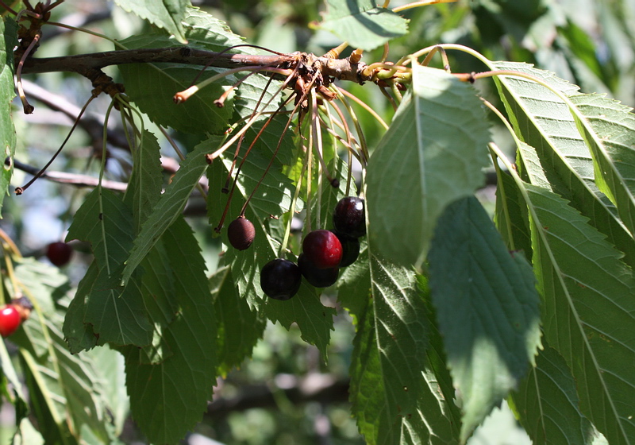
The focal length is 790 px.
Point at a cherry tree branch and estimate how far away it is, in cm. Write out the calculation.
Position in the image: (194, 59)
Edge pixels: (25, 61), (365, 63)
Apparent size = sqrt((365 - 25)**2 + (63 - 61)**2) = 340 px
Actual size ~ 14.2 cm
Depth = focal length * actual size / apparent size = 790 * 14.2 / 340 = 33.0 cm
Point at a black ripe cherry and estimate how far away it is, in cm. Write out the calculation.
Position in the image: (280, 279)
Edge pixels: (260, 287), (299, 271)
Apparent size = sqrt((299 - 260)**2 + (287 - 271)**2) = 42 px
Actual size ~ 1.6 cm
Depth = focal length * actual size / apparent size = 790 * 1.6 / 42 = 30.1 cm
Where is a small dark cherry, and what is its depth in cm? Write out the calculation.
Position in the image: (350, 217)
Edge pixels: (347, 196), (352, 237)
Apparent size = sqrt((352 - 347)**2 + (237 - 196)**2) = 41 px
Actual size ~ 1.6 cm
Depth = focal length * actual size / apparent size = 790 * 1.6 / 41 = 30.8 cm
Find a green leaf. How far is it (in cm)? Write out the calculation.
Position in the image: (425, 164)
Edge pixels: (388, 257), (456, 79)
Apparent size = sqrt((456 - 388)**2 + (257 - 79)**2) = 191 px
Actual size ~ 6.0 cm
Depth = focal length * actual size / apparent size = 790 * 6.0 / 191 = 24.8 cm
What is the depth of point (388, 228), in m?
0.238
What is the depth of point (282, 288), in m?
0.294
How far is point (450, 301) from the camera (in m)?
0.254
